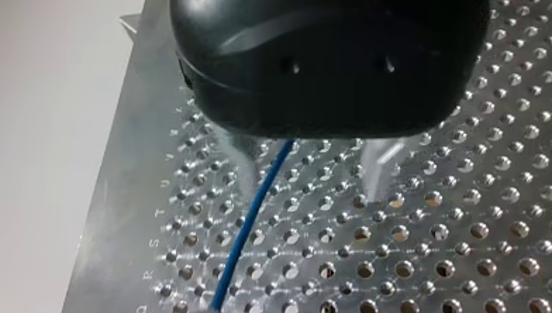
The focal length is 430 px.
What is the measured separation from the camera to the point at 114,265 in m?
0.257

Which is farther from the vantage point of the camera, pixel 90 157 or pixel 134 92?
pixel 134 92

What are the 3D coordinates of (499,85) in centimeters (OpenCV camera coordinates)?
(14.1, -4.5, 27.2)

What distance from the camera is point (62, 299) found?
25.3cm

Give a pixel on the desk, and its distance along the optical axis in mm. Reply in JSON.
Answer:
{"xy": [471, 233], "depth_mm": 229}

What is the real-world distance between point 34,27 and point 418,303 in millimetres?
392

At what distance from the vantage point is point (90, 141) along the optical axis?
1.032 feet

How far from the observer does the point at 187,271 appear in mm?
247

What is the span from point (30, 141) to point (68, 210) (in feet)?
0.246

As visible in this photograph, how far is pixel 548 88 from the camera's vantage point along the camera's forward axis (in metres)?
0.264

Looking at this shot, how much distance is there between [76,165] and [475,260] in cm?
26.2

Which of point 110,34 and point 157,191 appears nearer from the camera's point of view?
point 157,191

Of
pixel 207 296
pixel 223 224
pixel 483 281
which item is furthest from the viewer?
pixel 223 224

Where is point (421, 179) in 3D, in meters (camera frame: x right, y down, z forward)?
(0.085, 0.014, 0.249)

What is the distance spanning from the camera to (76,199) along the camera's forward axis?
0.949 ft

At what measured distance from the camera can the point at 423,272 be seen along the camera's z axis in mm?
223

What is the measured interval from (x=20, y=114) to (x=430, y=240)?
0.313 meters

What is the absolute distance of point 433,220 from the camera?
0.773 feet
